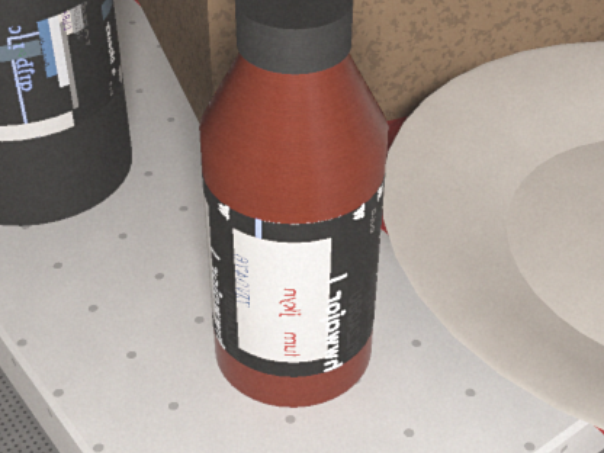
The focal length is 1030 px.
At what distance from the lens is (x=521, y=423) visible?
324 millimetres

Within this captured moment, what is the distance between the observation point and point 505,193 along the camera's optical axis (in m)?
0.399

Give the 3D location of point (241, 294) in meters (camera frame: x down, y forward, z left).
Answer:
(0.020, 0.300, 0.017)

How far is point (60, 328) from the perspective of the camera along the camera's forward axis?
0.353 metres

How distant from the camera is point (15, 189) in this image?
0.379m

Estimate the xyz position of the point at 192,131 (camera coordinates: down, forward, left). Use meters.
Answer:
(-0.040, 0.436, 0.046)

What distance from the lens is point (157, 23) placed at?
47.9 centimetres

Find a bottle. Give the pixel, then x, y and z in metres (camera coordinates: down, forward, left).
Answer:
(294, 195), at (-0.008, 0.269, 0.002)

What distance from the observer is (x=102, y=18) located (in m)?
0.362

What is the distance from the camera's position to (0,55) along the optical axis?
13.45 inches

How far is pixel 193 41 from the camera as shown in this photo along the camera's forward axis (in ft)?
1.353
